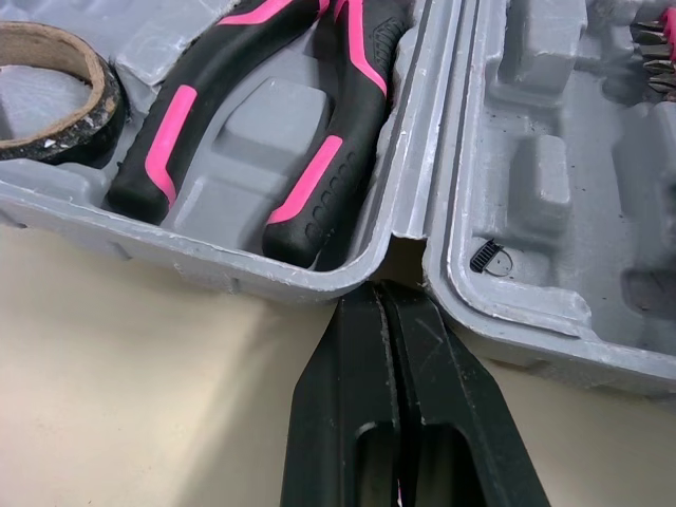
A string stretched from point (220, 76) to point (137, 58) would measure 2.1 cm.
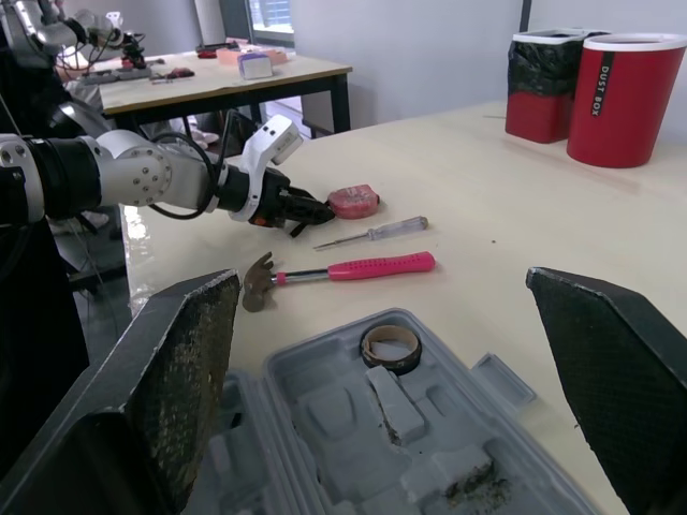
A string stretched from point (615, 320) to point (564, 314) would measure 1.6 cm.
